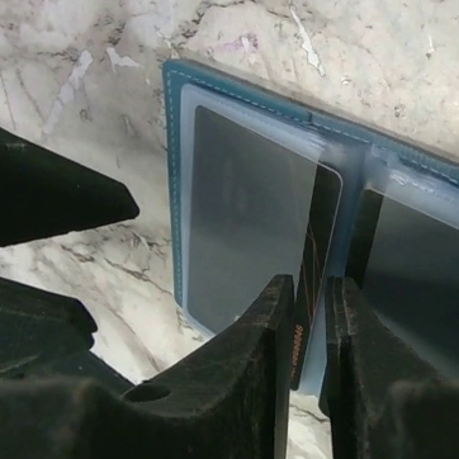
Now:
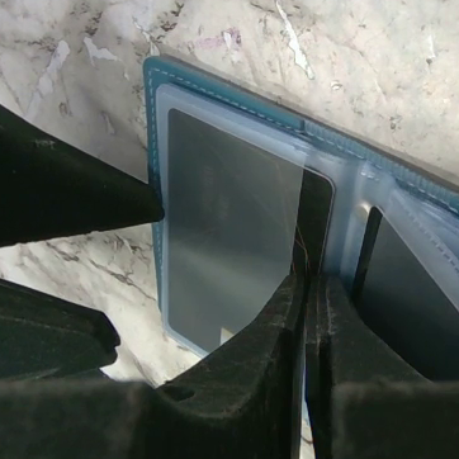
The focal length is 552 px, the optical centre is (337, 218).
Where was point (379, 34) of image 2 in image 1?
[384, 34]
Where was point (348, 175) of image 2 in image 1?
[356, 163]
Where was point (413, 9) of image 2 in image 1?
[414, 10]
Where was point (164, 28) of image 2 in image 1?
[185, 35]
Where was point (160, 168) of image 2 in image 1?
[181, 163]
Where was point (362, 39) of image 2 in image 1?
[368, 39]
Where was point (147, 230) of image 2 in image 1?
[163, 226]
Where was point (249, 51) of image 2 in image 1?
[265, 53]
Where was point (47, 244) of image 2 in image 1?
[62, 247]
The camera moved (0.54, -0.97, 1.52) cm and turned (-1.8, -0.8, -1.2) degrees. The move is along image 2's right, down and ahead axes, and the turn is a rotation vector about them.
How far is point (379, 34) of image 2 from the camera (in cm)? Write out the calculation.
In image 1: (384, 34)
Lens distortion: small
Without the rotation = (384, 34) rotated by (1.8, 0.8, 1.2) degrees = (396, 15)
Disparity in y = 15 − 34 = -19 px
Pixels from centre = 15 − 218 = -203 px
Depth = (focal length × move down − pixels from centre × move ahead) ÷ disparity = (552 × (-0.97) − (-203) × 1.52) ÷ (-19) = (-535.44 − (-308.56)) ÷ (-19) = -226.88 ÷ (-19) = 11.9 cm
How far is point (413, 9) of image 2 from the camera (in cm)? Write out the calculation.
In image 1: (414, 10)
Lens distortion: small
Without the rotation = (414, 10) rotated by (1.8, 0.8, 1.2) degrees = (427, -9)
Disparity in y = -9 − 9 = -18 px
Pixels from centre = -9 − 218 = -227 px
Depth = (focal length × move down − pixels from centre × move ahead) ÷ disparity = (552 × (-0.97) − (-227) × 1.52) ÷ (-18) = (-535.44 − (-345.04)) ÷ (-18) = -190.4 ÷ (-18) = 10.6 cm
